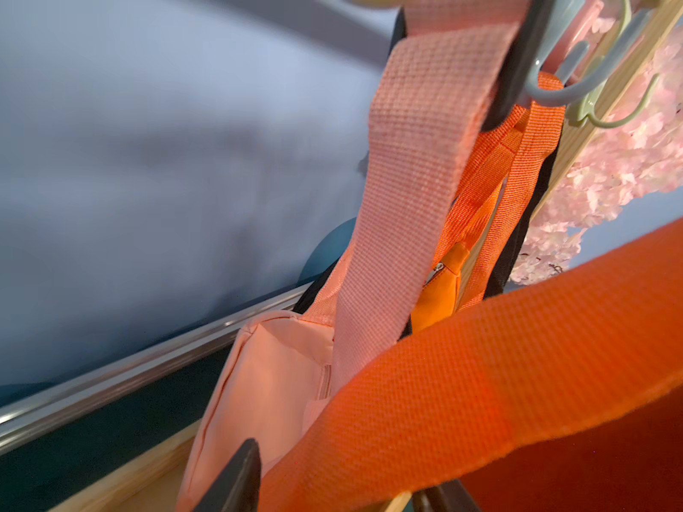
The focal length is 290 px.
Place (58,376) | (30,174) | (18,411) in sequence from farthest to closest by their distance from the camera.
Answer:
(58,376) → (18,411) → (30,174)

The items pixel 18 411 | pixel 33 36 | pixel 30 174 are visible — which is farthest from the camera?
pixel 18 411

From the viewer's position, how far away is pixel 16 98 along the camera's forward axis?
190 mm

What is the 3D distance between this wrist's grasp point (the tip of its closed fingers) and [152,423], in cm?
39.1

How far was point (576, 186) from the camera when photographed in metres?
0.398

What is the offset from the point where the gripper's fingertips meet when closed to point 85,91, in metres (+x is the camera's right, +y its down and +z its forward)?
(-0.186, -0.170, 0.122)

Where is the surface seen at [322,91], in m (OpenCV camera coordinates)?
(-0.025, -0.195, 0.377)

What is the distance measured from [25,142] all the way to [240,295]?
31.7cm

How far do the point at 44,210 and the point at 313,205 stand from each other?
1.089ft

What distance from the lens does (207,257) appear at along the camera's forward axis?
0.386 m

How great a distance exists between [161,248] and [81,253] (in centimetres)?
7.3

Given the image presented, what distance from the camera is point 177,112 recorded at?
0.267 m

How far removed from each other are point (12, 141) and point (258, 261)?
0.982 ft

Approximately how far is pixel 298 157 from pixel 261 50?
0.433 ft

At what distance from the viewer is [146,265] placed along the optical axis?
0.325 m

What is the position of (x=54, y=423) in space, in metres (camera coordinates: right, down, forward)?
(-0.310, 0.168, 0.289)

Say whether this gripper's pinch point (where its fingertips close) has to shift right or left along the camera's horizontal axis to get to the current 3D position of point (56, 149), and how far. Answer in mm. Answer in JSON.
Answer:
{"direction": "left", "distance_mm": 216}

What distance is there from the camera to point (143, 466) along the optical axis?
0.969ft

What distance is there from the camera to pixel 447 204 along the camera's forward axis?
7.2 cm

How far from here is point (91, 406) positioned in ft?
1.034

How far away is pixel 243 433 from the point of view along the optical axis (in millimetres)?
273

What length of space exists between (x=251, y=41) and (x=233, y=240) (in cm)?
22.1

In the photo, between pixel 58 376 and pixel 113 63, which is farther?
pixel 58 376

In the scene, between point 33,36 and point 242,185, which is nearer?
point 33,36

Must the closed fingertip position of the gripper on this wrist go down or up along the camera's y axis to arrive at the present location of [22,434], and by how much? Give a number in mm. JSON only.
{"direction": "down", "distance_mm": 110}

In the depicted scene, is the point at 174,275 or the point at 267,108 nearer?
the point at 267,108

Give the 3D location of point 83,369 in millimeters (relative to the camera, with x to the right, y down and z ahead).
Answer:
(-320, 131, 338)
